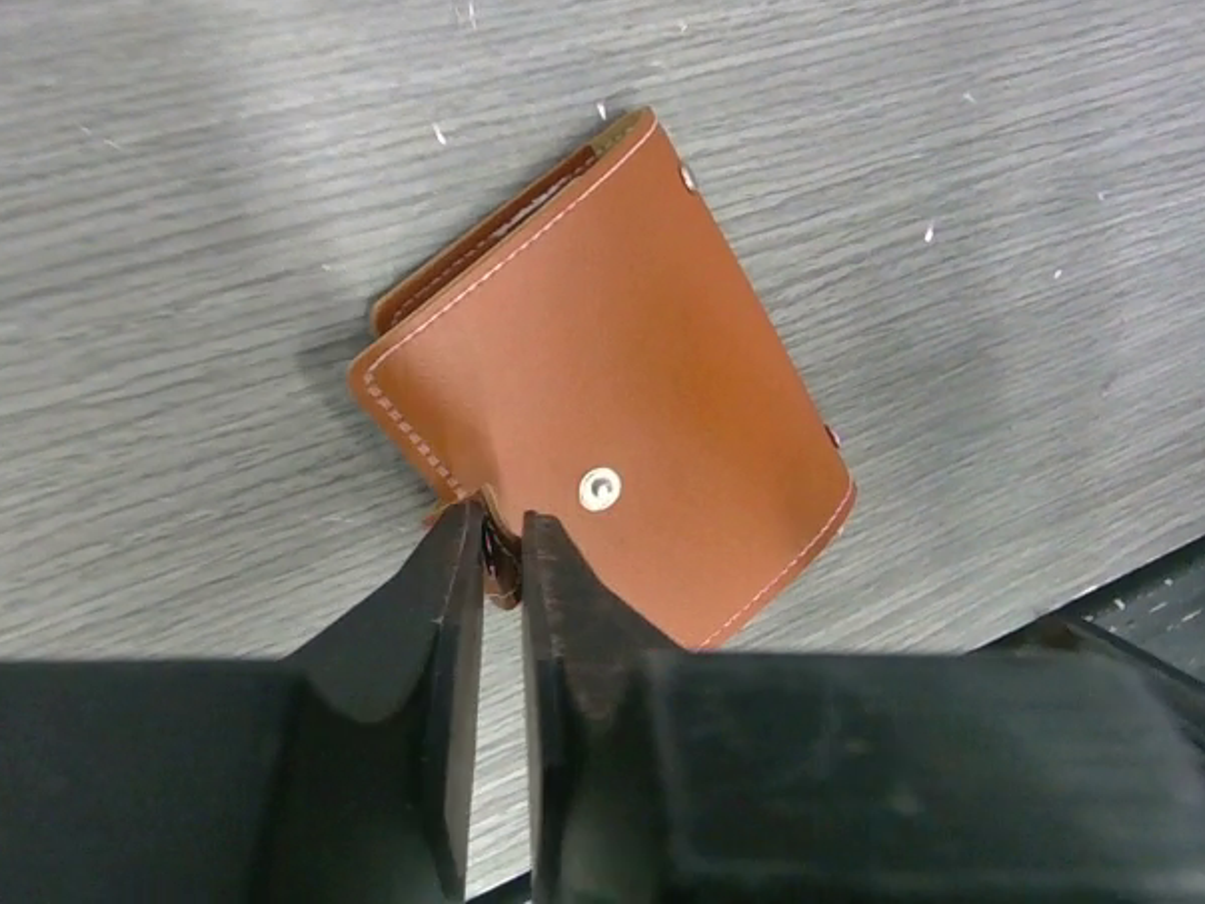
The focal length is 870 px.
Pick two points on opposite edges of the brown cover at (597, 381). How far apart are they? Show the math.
Real size ≈ 10.4 cm
Edges: (481, 225), (764, 605)
Apparent size = √((764 - 481)² + (605 - 225)²) = 474 px
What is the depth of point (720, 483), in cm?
18.4
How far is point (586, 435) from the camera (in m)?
0.170
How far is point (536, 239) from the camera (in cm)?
15.8
